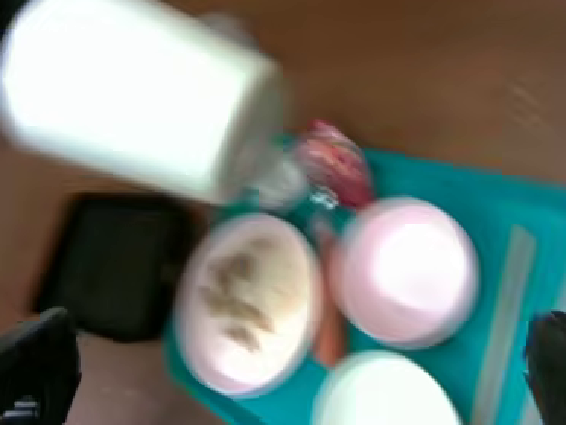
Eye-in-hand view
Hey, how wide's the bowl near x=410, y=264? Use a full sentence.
A gripper closing on the bowl near x=410, y=264 needs an opening of about 4.7 inches.
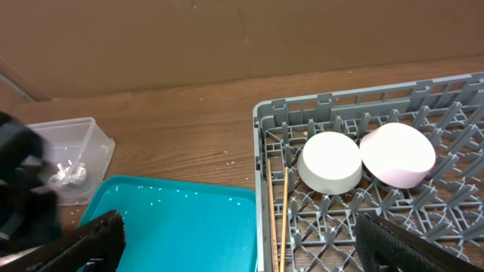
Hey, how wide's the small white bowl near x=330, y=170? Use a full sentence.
A gripper closing on the small white bowl near x=330, y=170 needs an opening of about 4.2 inches.
